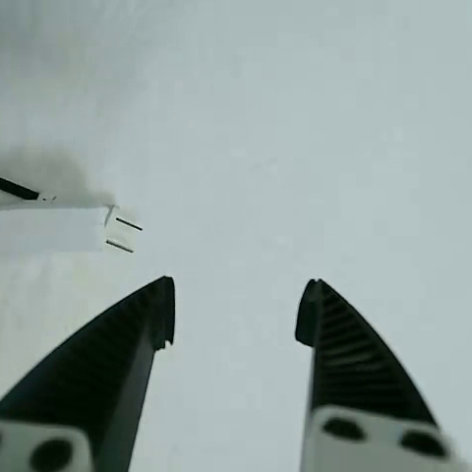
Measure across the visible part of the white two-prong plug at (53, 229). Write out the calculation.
Physical size ≈ 2.5 cm
Edges: (53, 202), (53, 251)
Size in the image = 251 - 202 = 49 px
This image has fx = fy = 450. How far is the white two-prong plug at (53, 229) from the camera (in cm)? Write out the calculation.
Distance = focal length * physical size / size in the image = 450 * 2.5 / 49 = 23.0 cm
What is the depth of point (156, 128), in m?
0.235
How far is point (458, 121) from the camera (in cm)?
29.8
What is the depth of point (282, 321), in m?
0.284
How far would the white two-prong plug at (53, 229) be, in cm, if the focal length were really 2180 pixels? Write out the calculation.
Distance = focal length * physical size / size in the image = 2180 * 2.5 / 49 = 111.2 cm
